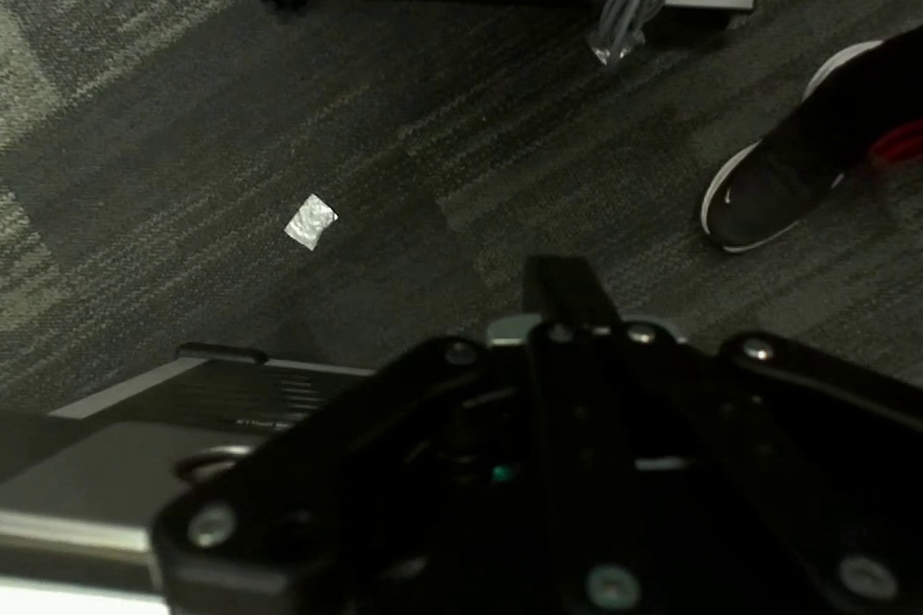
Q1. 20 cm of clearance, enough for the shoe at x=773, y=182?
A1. yes

